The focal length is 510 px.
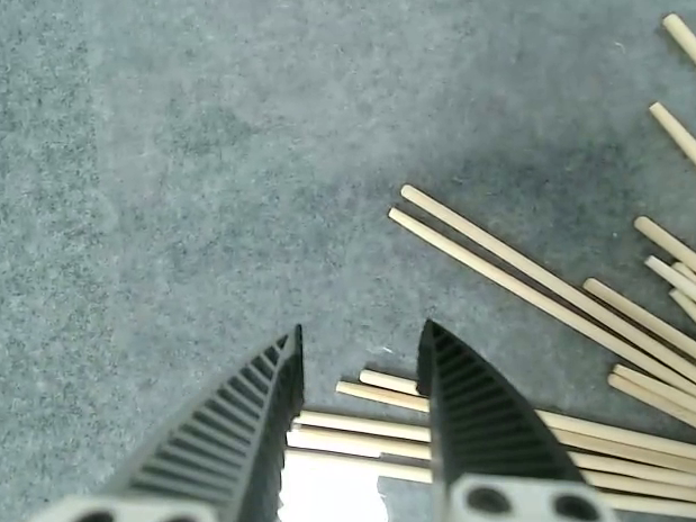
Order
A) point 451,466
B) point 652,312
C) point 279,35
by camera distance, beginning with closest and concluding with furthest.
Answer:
point 451,466
point 652,312
point 279,35

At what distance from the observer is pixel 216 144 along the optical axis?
0.784 ft

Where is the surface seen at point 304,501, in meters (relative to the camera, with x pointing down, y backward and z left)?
(0.110, -0.232, 0.020)

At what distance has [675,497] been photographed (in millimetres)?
211

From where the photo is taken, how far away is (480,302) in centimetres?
22.2

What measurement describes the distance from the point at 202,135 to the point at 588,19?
0.18 metres

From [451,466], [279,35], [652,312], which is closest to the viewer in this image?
[451,466]

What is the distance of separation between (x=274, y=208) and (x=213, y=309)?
0.06m

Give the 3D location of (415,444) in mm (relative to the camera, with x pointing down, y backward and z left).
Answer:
(81, -224, -30)

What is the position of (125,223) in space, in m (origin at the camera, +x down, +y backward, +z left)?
(-0.018, -0.246, 0.108)

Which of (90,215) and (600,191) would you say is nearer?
(600,191)

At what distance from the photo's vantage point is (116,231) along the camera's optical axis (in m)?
0.25

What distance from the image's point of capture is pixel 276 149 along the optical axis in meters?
0.23

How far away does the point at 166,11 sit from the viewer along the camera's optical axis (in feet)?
0.80

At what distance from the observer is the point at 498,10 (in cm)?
22.1

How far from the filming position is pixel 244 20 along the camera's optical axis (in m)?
0.24

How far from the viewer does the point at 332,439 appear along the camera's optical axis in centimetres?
22.8

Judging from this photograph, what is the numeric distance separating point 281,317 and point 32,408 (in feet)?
0.45

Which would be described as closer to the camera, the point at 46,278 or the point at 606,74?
the point at 606,74

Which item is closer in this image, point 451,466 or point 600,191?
point 451,466

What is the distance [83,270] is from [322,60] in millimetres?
153

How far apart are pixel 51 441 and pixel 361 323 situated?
0.17 m

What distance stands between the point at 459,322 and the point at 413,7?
0.461ft
